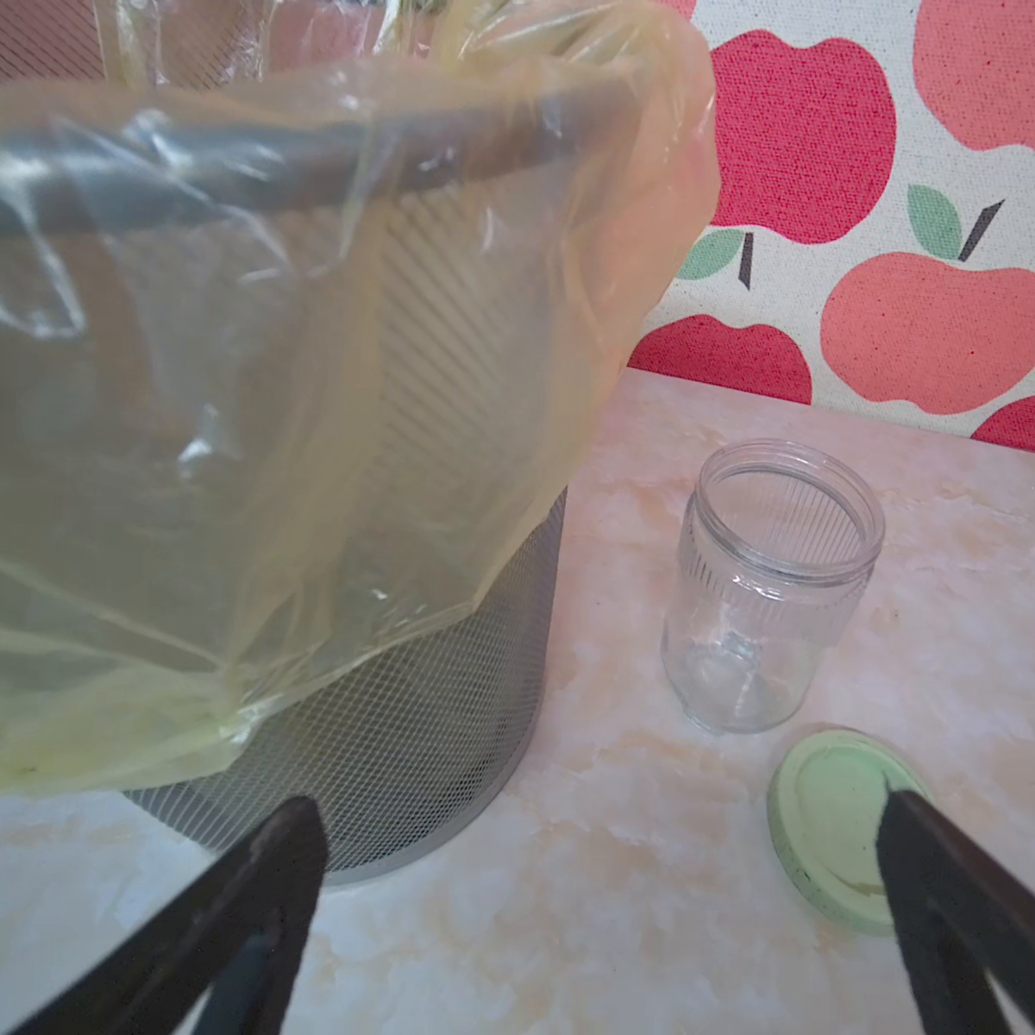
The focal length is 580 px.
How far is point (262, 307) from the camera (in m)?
0.071
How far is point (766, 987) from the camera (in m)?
0.232
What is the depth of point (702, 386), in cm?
55.2
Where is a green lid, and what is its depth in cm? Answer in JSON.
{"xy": [840, 774], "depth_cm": 28.9}
